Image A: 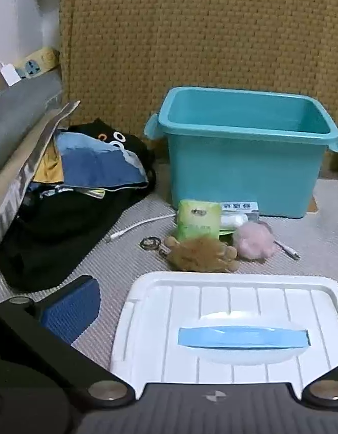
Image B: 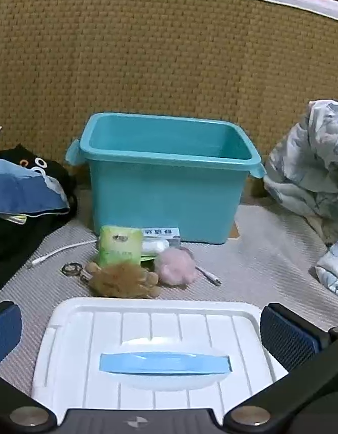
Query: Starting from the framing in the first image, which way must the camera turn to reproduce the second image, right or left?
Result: right
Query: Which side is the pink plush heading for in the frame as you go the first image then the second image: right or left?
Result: left
